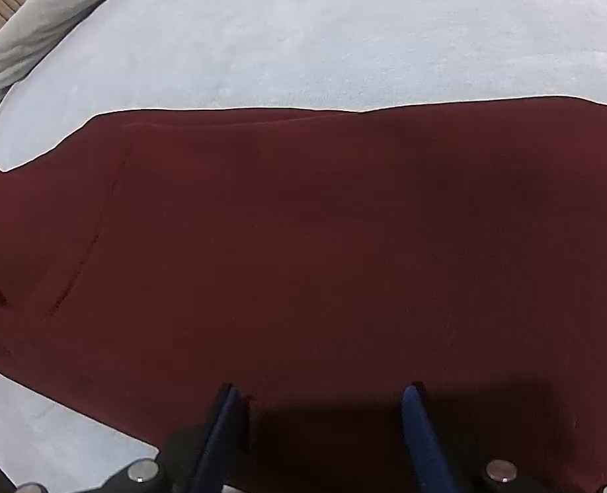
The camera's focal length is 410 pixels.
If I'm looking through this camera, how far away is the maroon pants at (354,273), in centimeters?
13.6cm from the camera.

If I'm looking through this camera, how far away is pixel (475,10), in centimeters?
21.1cm from the camera.

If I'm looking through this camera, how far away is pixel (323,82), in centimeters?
23.0cm from the camera.

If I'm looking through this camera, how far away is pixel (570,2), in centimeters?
18.3cm from the camera.

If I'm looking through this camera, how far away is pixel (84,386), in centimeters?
17.3cm from the camera.

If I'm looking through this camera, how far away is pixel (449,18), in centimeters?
21.7cm from the camera.

